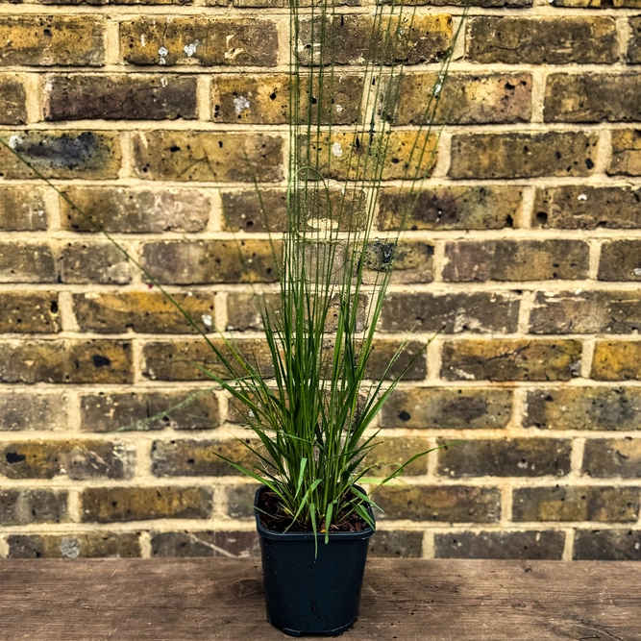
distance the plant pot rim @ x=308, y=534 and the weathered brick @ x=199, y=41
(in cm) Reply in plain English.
Taking depth into account, the plant pot rim @ x=308, y=534 and the weathered brick @ x=199, y=41 are 66cm apart.
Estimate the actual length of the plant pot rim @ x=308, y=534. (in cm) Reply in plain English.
The estimate for the length of the plant pot rim @ x=308, y=534 is 14cm.
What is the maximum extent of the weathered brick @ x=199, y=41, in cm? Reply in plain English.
The length of the weathered brick @ x=199, y=41 is about 21cm.
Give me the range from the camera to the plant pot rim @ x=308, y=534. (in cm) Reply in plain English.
Along the camera's viewing axis, the plant pot rim @ x=308, y=534 is 116cm out.
